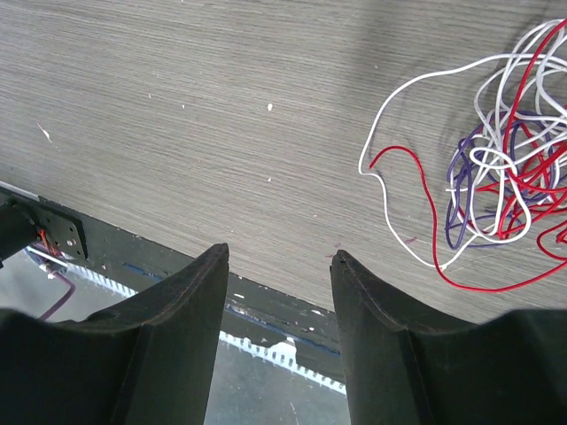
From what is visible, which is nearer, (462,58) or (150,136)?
(462,58)

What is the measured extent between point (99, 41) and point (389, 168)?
0.26 meters

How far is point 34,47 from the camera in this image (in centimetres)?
32.0

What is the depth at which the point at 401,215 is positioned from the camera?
26.5 centimetres

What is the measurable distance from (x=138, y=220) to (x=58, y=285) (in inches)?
11.18

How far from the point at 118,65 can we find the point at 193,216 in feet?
0.50

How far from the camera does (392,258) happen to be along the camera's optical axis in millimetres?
288

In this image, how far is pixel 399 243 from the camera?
27.9cm

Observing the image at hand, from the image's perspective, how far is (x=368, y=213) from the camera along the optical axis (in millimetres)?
276

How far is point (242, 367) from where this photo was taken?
46.7 centimetres

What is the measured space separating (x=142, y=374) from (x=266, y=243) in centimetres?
27.6

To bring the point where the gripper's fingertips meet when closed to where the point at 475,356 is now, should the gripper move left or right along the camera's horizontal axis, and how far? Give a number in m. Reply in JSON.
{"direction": "right", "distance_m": 0.027}

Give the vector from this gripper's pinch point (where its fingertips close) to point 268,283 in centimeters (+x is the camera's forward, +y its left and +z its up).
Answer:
(21.4, 1.4, -5.7)

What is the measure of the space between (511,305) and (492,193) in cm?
10.1

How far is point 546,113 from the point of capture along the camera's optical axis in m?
0.20

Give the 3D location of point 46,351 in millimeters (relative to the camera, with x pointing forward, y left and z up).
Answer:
(41, 28, -17)

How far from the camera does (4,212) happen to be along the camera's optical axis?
1.447 feet

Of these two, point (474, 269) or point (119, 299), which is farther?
point (119, 299)

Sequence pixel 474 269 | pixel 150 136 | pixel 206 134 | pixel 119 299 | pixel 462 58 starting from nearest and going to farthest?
1. pixel 462 58
2. pixel 474 269
3. pixel 206 134
4. pixel 150 136
5. pixel 119 299

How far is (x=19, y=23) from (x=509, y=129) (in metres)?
0.40

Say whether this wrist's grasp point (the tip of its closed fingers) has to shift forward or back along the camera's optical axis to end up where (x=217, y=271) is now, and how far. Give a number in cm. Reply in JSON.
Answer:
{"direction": "back", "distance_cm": 2.6}

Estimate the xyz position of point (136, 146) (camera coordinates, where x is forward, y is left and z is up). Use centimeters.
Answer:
(33.5, 14.3, 6.4)

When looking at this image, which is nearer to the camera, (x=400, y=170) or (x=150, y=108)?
(x=400, y=170)

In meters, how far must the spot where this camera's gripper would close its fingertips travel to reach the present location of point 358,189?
0.14

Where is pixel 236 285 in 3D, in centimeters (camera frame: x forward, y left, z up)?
(38.6, 5.4, -8.2)

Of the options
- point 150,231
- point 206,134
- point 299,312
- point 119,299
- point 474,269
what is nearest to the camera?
point 474,269

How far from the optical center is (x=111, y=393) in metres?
0.06
